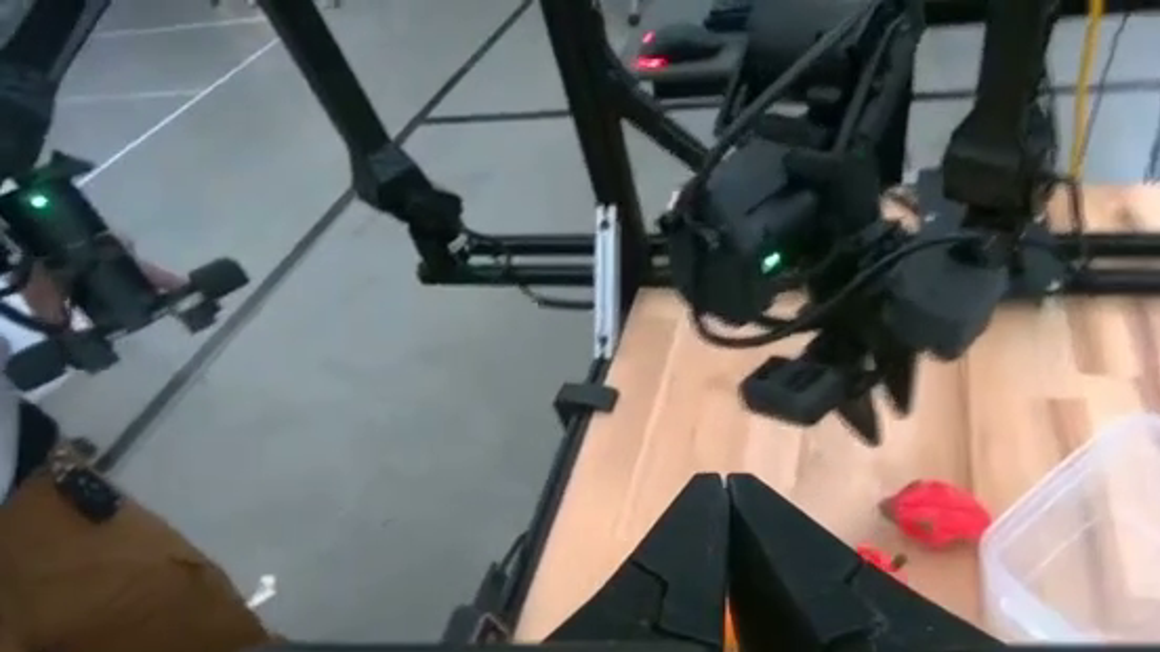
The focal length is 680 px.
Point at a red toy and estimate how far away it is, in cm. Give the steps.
Position in the image: (940, 516)
Opposite edges: (915, 537), (961, 491)
Size in pixels = √((961 - 915)² + (537 - 491)²) = 65 px
Physical size ≈ 4.7 cm
Depth = focal length × physical size / size in pixels = 680 × 4.7 / 65 = 49.2 cm
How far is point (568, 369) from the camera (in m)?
1.993
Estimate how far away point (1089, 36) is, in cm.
77.8
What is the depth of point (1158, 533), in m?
0.481
